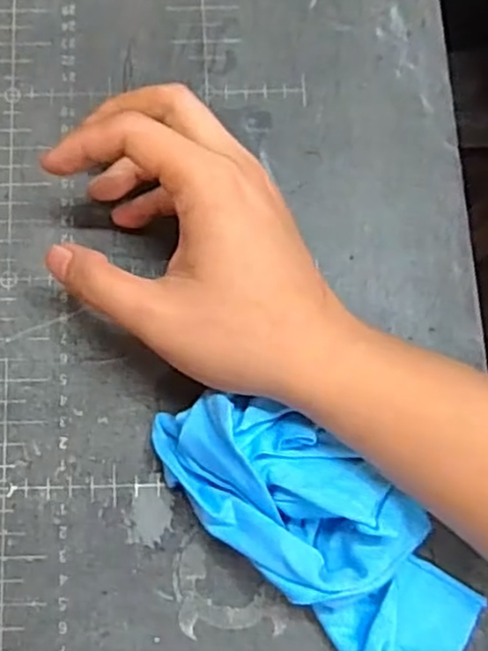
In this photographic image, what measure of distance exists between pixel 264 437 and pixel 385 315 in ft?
0.308

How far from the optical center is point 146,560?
0.981 feet

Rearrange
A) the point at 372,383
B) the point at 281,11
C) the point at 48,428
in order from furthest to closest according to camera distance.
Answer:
the point at 281,11, the point at 48,428, the point at 372,383

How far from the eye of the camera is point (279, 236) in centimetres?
28.8

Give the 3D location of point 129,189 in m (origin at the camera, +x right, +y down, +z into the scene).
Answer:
(-0.057, -0.065, 0.338)

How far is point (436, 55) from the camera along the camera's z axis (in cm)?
39.3

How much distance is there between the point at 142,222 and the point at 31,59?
11.0 centimetres

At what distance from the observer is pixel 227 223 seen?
273mm

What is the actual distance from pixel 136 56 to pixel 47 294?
13.6 centimetres

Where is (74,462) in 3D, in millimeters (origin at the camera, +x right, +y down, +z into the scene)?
(-78, 63, 306)

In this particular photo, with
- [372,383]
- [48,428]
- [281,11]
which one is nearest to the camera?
[372,383]

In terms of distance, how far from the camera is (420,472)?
0.915ft

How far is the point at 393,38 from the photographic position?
393mm

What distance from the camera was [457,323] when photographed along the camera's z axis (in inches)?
13.78

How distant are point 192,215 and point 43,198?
0.104 metres

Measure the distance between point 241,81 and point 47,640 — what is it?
288 mm

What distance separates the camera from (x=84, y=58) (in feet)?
1.196

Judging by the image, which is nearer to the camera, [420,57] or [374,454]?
[374,454]

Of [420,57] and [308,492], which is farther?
[420,57]

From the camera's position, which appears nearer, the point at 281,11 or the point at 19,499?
the point at 19,499

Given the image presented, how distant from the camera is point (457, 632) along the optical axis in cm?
30.8

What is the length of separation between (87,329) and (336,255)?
0.415 ft

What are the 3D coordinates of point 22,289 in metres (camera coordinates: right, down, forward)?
(-0.107, -0.017, 0.325)
